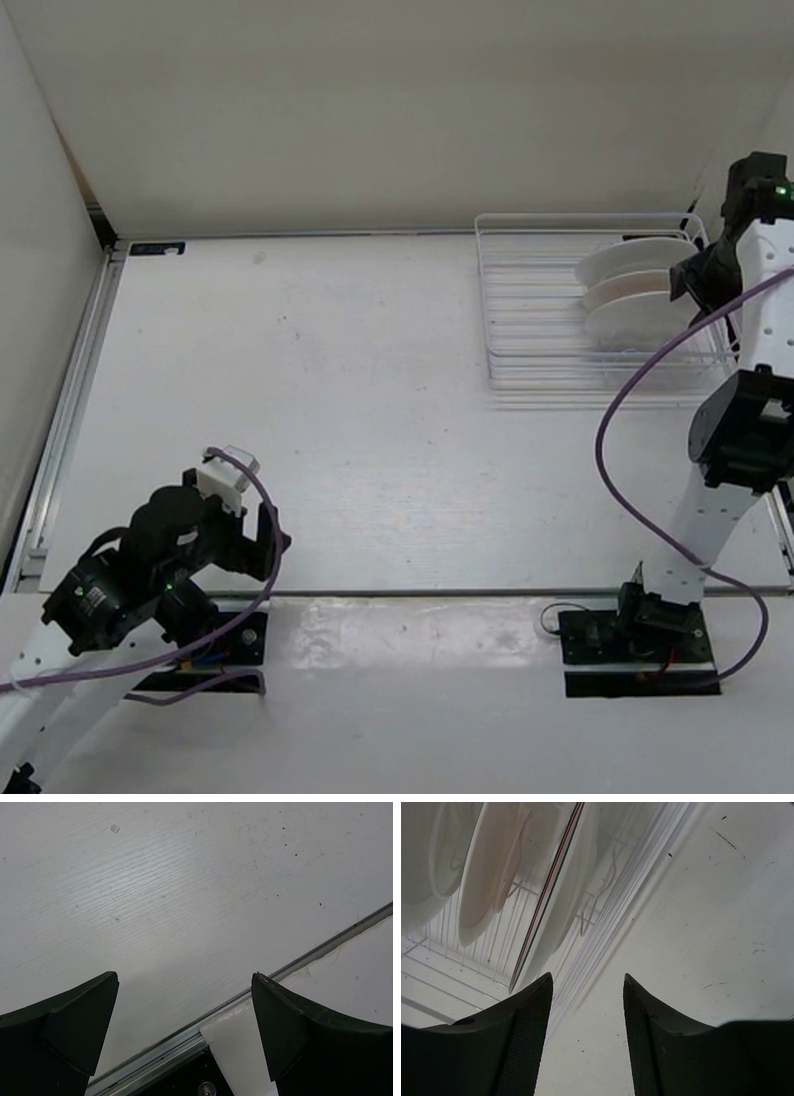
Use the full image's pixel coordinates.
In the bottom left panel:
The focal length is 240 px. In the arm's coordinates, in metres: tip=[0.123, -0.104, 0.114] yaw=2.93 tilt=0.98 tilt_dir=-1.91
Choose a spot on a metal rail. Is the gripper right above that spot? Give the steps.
Metal rail: at (288, 967)
Going straight down, the gripper lands at: (168, 975)
Offset right in the image ≈ 0.137 m
Offset up in the image ≈ 0.009 m
Image right, in the arm's axes = (cos(yaw), sin(yaw)) = (cos(2.93), sin(2.93)) = (-0.978, 0.210)
Image up, in the arm's axes = (-sin(yaw), cos(yaw)) = (-0.210, -0.978)
Move = offset right × image right + offset up × image up = 0.137 × (-0.978, 0.210) + 0.009 × (-0.210, -0.978) = (-0.136, 0.020) m
Target = tip + move = (0.123, -0.104) + (-0.136, 0.020) = (-0.013, -0.084) m
Distance to move = √((-0.136)² + 0.020²) = 0.137 m
Lined up (within 0.02 m)? 0.137 ≥ 0.02, so no
